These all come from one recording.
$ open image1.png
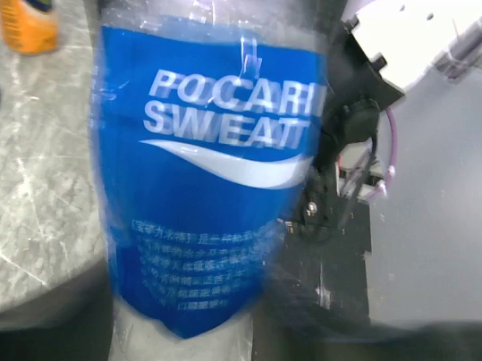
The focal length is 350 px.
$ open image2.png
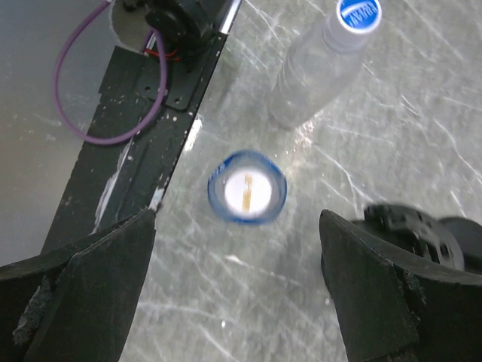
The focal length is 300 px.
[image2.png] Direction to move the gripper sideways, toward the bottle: right.
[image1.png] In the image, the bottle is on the left.
